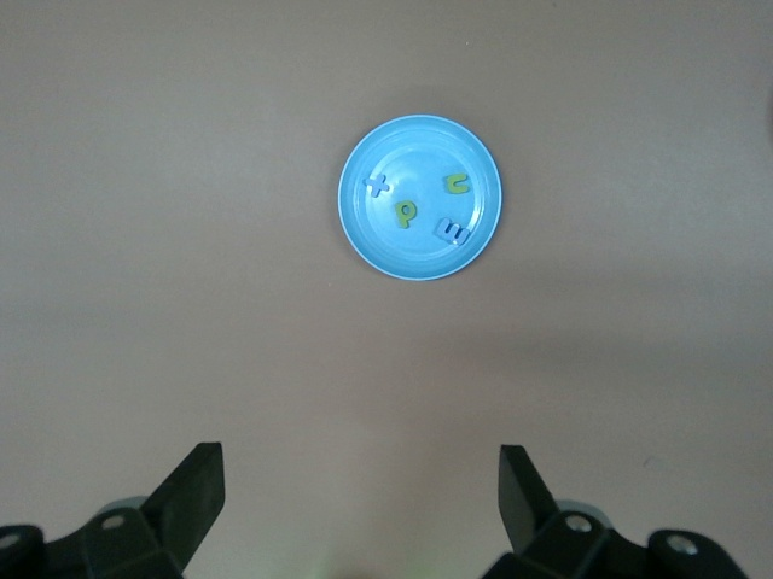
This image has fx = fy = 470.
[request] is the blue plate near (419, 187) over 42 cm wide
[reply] no
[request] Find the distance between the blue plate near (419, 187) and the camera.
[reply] Maybe 58.8 cm.
